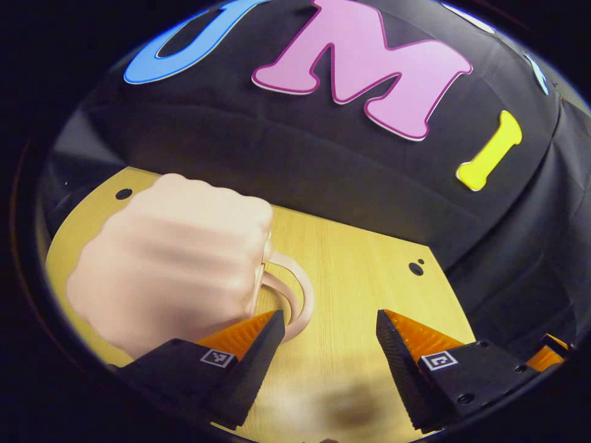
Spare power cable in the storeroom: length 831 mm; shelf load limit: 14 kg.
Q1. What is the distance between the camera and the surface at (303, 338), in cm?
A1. approx. 28.5 cm

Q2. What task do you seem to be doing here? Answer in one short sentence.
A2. I seem to be reaching toward a pale, puffy bag-like object with a looped strap on a table.

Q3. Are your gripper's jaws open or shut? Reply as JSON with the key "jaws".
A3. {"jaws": "open"}

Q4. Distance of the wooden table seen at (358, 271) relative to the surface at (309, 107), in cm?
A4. approx. 42.4 cm

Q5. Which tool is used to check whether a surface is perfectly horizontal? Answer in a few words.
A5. A spirit level

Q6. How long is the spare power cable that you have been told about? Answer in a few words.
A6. 831 mm

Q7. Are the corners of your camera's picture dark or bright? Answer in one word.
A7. Dark

